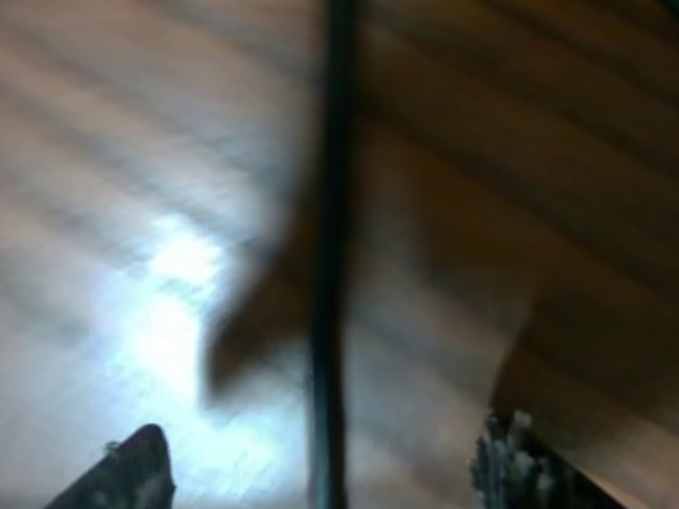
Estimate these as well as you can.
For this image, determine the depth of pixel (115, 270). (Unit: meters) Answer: 0.102 m
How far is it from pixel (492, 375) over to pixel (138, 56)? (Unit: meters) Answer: 0.078 m
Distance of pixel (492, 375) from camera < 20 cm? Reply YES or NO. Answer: YES
